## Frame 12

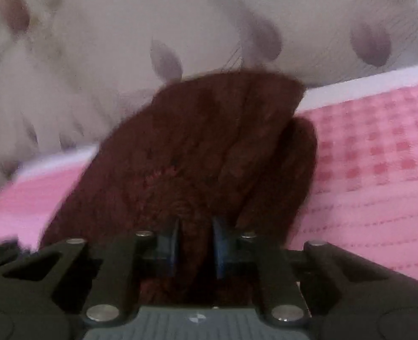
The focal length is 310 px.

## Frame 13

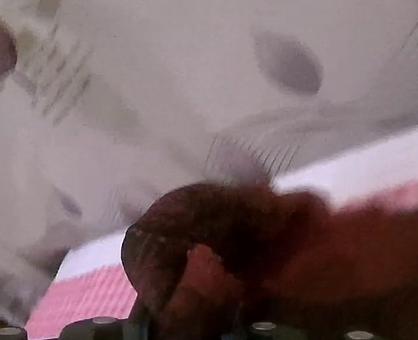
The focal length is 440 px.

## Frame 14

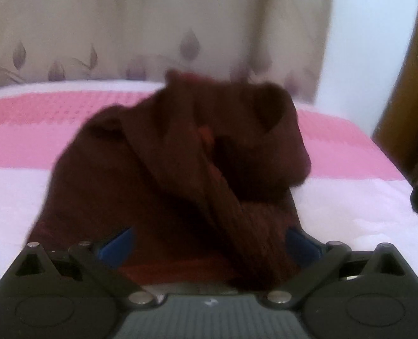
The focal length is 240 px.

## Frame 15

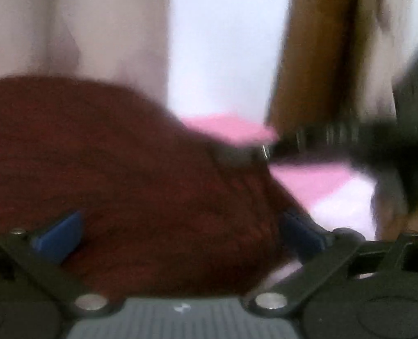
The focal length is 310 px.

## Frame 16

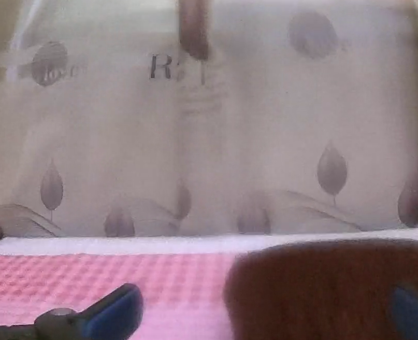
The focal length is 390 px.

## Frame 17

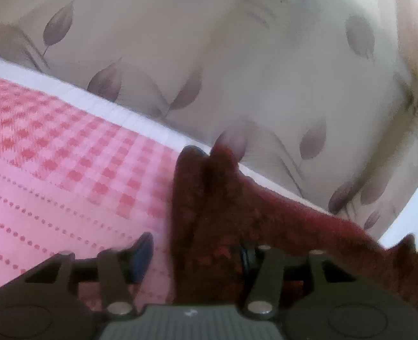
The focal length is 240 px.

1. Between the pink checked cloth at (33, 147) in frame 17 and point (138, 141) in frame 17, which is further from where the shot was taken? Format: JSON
{"estimate": "point (138, 141) in frame 17"}
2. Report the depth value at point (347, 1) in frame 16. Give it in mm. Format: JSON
{"estimate_mm": 574}
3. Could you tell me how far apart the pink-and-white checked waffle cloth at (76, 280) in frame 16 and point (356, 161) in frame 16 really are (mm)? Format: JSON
{"estimate_mm": 484}
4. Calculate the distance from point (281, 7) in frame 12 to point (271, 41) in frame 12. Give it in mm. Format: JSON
{"estimate_mm": 49}
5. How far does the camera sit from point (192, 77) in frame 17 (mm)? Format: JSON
{"estimate_mm": 345}
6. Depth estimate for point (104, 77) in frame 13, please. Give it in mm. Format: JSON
{"estimate_mm": 481}
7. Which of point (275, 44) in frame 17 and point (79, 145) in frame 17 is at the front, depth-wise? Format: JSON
{"estimate": "point (79, 145) in frame 17"}
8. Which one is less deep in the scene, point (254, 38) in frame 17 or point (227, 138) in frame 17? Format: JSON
{"estimate": "point (254, 38) in frame 17"}
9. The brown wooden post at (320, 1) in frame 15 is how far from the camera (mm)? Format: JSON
{"estimate_mm": 823}
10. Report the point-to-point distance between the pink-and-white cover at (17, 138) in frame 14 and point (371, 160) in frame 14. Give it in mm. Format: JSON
{"estimate_mm": 779}
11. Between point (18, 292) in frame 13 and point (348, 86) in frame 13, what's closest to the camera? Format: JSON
{"estimate": "point (348, 86) in frame 13"}
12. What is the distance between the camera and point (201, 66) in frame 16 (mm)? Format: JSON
{"estimate_mm": 603}
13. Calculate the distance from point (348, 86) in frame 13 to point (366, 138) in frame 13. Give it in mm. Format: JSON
{"estimate_mm": 65}
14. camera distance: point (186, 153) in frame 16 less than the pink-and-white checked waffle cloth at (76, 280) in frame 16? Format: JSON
{"estimate": false}
